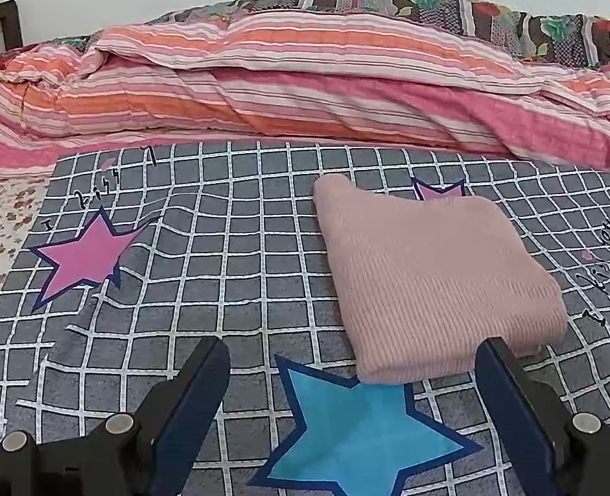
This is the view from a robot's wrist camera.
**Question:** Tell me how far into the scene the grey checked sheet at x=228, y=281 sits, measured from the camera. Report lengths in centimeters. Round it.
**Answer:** 41 centimeters

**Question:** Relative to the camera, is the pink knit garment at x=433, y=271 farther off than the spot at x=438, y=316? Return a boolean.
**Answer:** True

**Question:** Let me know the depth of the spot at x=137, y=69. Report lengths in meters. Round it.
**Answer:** 0.61 meters

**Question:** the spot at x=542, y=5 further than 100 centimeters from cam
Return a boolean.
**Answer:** False

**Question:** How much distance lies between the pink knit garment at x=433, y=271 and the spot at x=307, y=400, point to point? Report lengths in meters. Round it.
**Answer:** 0.16 meters

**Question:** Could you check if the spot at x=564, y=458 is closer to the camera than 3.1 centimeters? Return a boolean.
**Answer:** False

